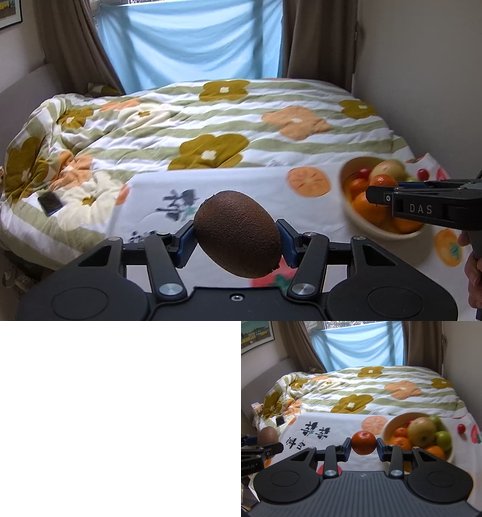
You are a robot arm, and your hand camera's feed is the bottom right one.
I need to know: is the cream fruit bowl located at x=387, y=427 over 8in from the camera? Yep
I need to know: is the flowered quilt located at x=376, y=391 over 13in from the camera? Yep
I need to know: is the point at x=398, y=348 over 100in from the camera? Nope
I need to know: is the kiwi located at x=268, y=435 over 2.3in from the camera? Yep
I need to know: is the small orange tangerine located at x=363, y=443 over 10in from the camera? Nope
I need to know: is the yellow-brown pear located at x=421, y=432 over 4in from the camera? Yep
